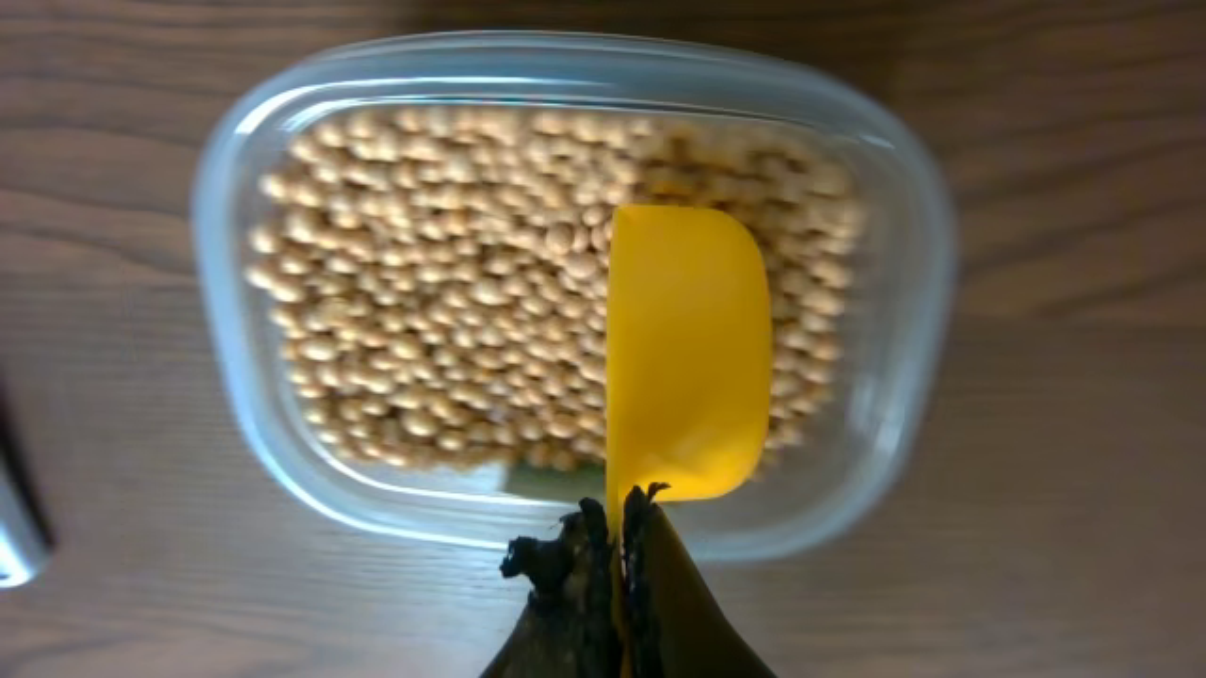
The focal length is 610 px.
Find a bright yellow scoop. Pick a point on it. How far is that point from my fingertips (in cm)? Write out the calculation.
Where the fingertips would meet: pixel (595, 560), depth ≈ 9.5 cm
Bright yellow scoop: pixel (688, 300), depth ≈ 11.3 cm
Ahead = object depth - fingertip depth = 11.3 - 9.5 = 1.8 cm
Right of the fingertips ≈ 1.7 cm
Down from the fingertips ≈ -4.1 cm
Straight-line distance = sqrt(ahead^2 + right^2 + down^2) = sqrt(1.8^2 + 1.7^2 + (-4.1)^2) = 4.8 cm
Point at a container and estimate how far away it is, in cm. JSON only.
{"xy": [521, 68], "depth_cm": 12.1}
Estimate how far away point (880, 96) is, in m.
0.179
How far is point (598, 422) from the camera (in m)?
0.169
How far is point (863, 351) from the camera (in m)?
0.145
